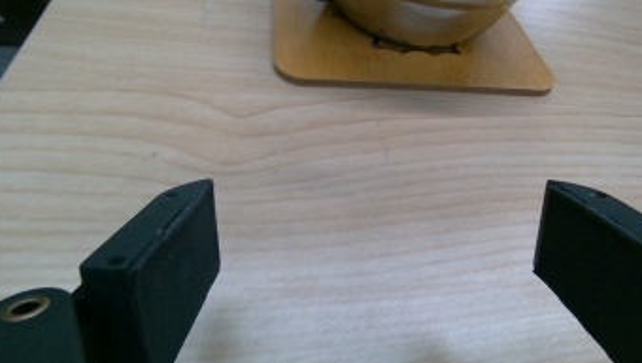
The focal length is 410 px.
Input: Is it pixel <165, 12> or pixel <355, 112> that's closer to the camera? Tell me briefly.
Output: Should be pixel <355, 112>.
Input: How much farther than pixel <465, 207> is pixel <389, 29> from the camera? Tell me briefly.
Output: About 4.0 cm further away.
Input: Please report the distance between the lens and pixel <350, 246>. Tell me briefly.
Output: I'd estimate 14.0 cm.
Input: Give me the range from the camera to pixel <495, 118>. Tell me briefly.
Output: I'd say 18.8 cm.
